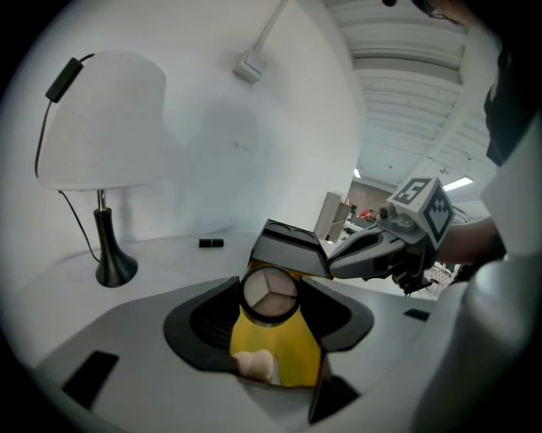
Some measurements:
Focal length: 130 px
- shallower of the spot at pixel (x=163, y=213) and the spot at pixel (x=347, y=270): the spot at pixel (x=347, y=270)
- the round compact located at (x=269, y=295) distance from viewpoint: 0.106 m
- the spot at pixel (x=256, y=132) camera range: 0.412 m
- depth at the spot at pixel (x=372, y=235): 0.167 m
